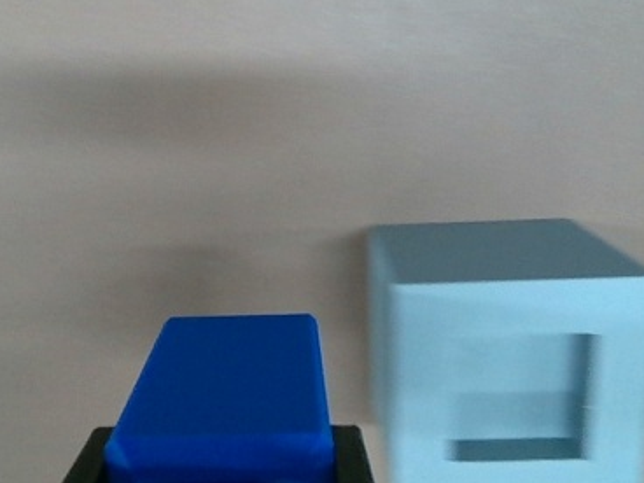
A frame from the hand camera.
The straight-line distance between the gray cube at [515, 359] and the blue block at [221, 462] is 15.4 cm.
From the lens, the blue block at [221, 462] is about 12.7 cm away.
The image puts the gray cube at [515, 359] at a depth of 25.2 cm.
Of the spot at [238, 298] and the spot at [616, 298], the one in front from the camera's view is the spot at [616, 298].
